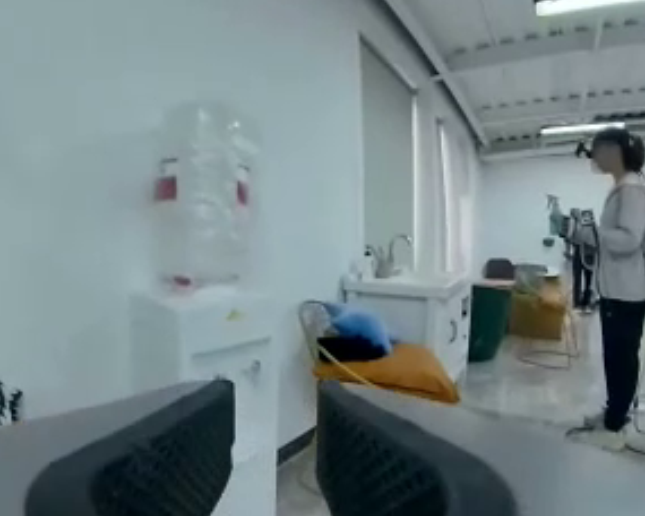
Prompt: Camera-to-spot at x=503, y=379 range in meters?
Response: The spot at x=503, y=379 has a depth from the camera of 2.68 meters.

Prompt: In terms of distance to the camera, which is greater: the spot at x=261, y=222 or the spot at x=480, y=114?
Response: Of the spot at x=261, y=222 and the spot at x=480, y=114, the one farther from the camera is the spot at x=480, y=114.

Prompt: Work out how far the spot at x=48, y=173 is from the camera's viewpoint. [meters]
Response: The distance between the lens and the spot at x=48, y=173 is 0.66 meters.

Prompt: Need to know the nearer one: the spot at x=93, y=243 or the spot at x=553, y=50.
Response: When the spot at x=93, y=243 and the spot at x=553, y=50 are compared by distance to the camera, the closer is the spot at x=93, y=243.

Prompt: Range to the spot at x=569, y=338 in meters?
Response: The estimated depth of the spot at x=569, y=338 from the camera is 3.62 meters.

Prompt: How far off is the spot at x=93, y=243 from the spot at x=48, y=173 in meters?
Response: From the spot at x=48, y=173 to the spot at x=93, y=243 it is 0.22 meters.

